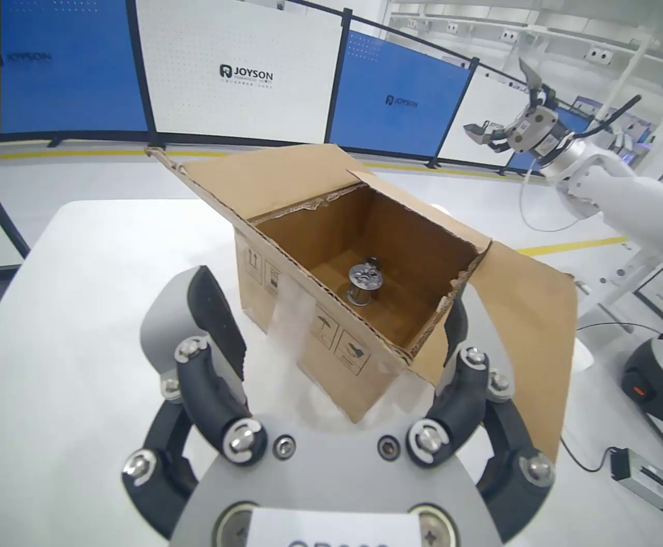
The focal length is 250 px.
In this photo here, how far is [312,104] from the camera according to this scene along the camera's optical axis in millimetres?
2282

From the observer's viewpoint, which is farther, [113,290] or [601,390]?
[601,390]

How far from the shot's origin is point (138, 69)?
5.517ft

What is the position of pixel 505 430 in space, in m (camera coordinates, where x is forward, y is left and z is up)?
(0.072, -0.052, -0.048)

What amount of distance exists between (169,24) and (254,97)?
735mm

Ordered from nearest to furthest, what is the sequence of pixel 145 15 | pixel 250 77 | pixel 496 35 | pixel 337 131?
1. pixel 145 15
2. pixel 250 77
3. pixel 337 131
4. pixel 496 35

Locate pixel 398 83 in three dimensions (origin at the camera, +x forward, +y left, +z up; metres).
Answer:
(2.396, -0.619, 1.895)

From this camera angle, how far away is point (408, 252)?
18.40 inches

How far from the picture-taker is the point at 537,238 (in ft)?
7.651

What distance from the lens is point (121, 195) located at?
1.501 meters

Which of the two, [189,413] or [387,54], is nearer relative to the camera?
[189,413]

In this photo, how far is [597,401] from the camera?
3.350 ft

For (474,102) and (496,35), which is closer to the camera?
(474,102)

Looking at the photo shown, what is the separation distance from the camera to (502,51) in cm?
345.1

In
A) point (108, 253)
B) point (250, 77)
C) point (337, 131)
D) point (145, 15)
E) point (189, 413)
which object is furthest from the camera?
point (337, 131)

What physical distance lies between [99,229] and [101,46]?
216.0cm

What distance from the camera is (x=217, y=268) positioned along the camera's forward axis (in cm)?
44.3

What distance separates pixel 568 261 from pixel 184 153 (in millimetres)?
3505

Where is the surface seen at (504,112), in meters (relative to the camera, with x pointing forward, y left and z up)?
(3.023, -2.153, 2.067)

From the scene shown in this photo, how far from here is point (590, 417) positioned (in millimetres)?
949

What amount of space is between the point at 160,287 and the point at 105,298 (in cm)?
7.4

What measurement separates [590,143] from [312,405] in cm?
57.5

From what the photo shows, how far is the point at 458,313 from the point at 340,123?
2.847 meters
